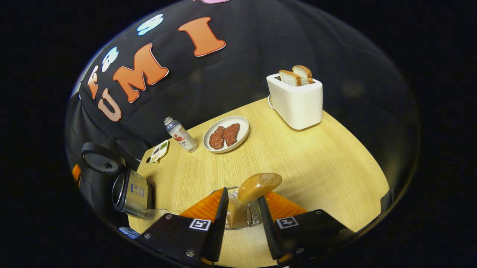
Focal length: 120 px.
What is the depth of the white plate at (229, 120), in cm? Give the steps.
True span ~ 19.6 cm
Opposite edges: (204, 146), (248, 122)
Apparent span = sqrt((248 - 204)**2 + (146 - 122)**2) = 50 px
Depth = focal length * true span / apparent span = 120 * 19.6 / 50 = 47.0 cm
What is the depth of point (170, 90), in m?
0.495
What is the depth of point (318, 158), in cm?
24.7
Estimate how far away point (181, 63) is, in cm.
40.4
